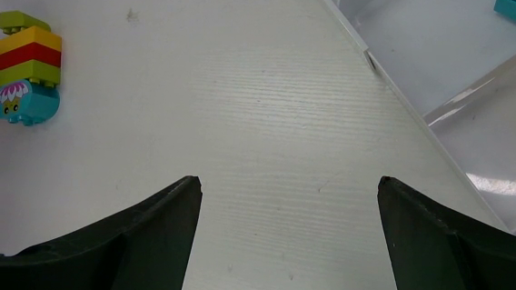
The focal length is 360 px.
Q1. Suppose the white tray seen at (481, 80) gets nudged to the right in the picture; would it end up more centred?
A1. no

Q2. In a right-to-left scan of the image, is the white tray seen at (481, 80) met after or before the midpoint?
A2. before

